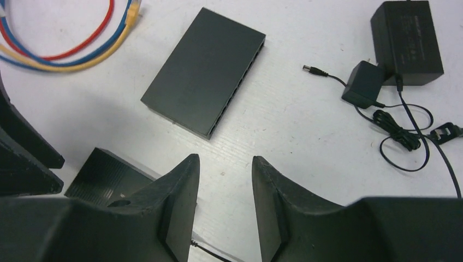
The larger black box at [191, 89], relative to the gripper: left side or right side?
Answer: Left, no doubt.
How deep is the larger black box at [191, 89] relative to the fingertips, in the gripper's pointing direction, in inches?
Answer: 6 inches in the pointing direction.
